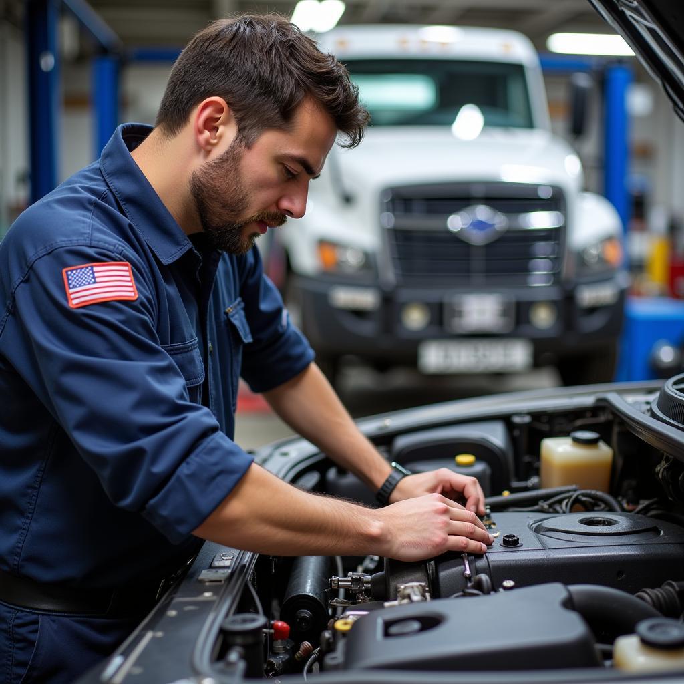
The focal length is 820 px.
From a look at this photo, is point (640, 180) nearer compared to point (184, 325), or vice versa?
point (184, 325)

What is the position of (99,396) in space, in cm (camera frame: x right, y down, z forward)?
(-33, 7, 113)

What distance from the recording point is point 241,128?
1.36m

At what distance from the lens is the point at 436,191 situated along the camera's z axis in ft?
14.1

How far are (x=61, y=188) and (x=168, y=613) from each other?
2.36 feet

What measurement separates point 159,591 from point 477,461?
0.85 metres

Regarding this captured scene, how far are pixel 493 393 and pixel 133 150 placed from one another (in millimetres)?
4476

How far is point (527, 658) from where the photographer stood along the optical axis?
0.93 meters

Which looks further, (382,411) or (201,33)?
(382,411)

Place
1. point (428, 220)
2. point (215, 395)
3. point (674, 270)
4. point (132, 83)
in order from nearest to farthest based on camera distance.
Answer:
1. point (215, 395)
2. point (428, 220)
3. point (674, 270)
4. point (132, 83)

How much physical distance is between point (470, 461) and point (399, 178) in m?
2.70

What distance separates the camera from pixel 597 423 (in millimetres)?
1952

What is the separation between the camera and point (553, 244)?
435 cm

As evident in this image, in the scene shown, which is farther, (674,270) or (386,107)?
(674,270)

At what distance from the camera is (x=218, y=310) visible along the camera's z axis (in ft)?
5.59

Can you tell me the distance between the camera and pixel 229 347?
1.75m

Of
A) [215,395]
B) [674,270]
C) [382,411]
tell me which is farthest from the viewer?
[674,270]

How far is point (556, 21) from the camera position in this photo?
44.2 ft

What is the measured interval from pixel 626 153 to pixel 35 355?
16.8ft

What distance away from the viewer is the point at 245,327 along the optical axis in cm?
182

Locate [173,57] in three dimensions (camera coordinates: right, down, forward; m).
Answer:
(-1.17, -1.98, 5.69)

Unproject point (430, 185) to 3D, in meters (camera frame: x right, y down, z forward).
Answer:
(0.46, -0.82, 4.29)

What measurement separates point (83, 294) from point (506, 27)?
14344mm
